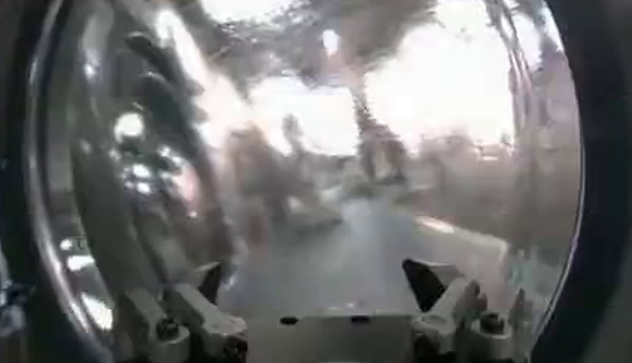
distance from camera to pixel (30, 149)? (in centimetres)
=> 36.3 centimetres
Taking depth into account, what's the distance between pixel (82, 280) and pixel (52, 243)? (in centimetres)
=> 3.7 centimetres
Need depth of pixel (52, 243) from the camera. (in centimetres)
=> 37.1 centimetres
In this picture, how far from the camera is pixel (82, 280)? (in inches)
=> 14.7 inches
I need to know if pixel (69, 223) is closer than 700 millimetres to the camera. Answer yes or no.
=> Yes
